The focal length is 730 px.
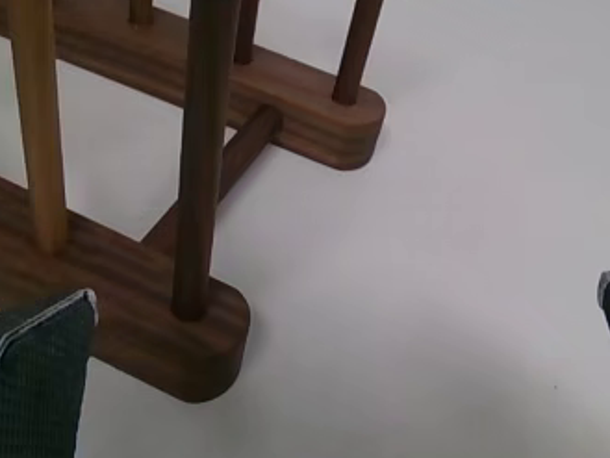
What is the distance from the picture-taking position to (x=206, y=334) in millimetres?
157

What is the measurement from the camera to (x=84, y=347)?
0.313 ft

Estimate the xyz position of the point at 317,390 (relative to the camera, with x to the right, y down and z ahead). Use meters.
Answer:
(0.003, 0.038, 0.171)

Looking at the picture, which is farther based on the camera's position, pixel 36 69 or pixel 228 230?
pixel 228 230

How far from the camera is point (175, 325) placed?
0.517 ft

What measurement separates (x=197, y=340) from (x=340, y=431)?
3.8 cm

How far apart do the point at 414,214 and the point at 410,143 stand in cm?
3.7

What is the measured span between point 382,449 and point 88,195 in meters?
0.111

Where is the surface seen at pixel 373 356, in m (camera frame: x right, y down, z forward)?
(0.017, 0.031, 0.179)

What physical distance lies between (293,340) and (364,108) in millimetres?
84

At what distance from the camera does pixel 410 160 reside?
0.806 feet

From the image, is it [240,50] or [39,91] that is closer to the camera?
[39,91]

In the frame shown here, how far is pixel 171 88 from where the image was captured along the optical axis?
247 mm

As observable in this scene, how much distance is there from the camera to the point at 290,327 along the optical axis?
183 millimetres

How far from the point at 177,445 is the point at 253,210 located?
0.080m

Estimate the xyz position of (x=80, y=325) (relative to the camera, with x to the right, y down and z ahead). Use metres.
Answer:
(-0.029, 0.013, 0.094)

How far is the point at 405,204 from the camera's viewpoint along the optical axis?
229 mm

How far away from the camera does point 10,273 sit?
169 mm

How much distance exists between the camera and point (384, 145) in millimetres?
250

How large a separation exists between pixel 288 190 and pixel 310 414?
8.0 cm
